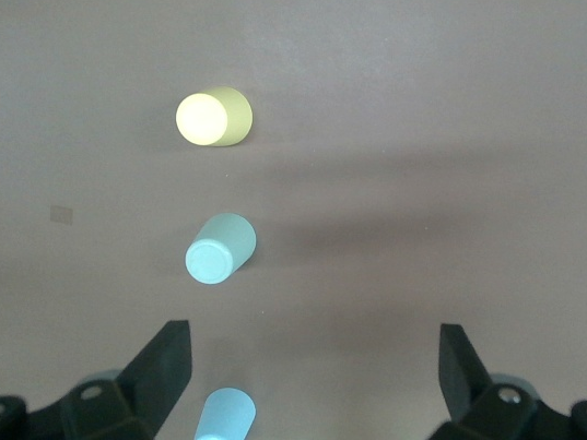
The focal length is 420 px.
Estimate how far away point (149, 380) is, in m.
0.118
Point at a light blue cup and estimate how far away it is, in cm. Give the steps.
Position in the image: (225, 415)
Opposite edges: (201, 413), (255, 413)
Size in the image = 255 - 201 = 54 px
Physical size ~ 7.8 cm
Distance from the camera = focal length * physical size / size in the image = 420 * 7.8 / 54 = 60.7 cm
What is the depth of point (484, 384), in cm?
11.5
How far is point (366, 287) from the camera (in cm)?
58.2
